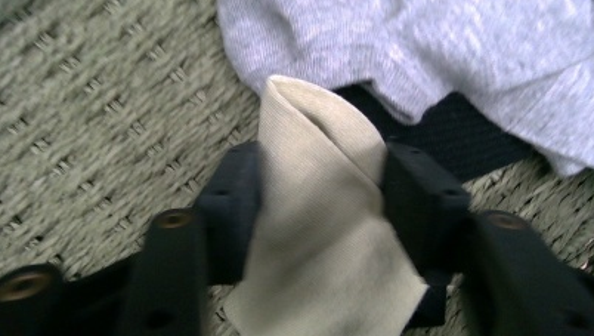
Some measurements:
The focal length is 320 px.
estimated depth of the cream sock at 324,236	3.8 inches.
camera-to-light grey sock at 445,58 distance	4.1 inches.
the spot at 561,212 rearward offset from the spot at 296,320	1.7 inches.
far object the spot at 40,212 vs the spot at 310,249	The spot at 40,212.
point-to-point distance the cream sock at 324,236–the light grey sock at 445,58	2.8 inches.
